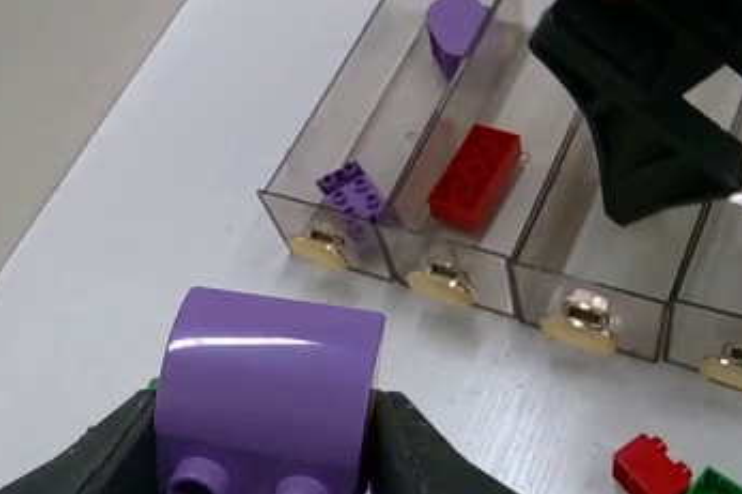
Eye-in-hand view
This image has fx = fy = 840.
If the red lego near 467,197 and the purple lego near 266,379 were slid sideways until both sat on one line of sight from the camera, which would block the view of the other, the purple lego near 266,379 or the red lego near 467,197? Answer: The purple lego
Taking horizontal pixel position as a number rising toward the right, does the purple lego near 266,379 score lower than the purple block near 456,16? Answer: Yes
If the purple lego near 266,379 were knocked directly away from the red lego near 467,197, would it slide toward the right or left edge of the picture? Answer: Left
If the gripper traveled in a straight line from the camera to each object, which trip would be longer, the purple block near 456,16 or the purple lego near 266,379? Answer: The purple block
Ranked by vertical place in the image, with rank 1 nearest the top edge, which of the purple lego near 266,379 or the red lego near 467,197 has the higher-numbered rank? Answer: The purple lego
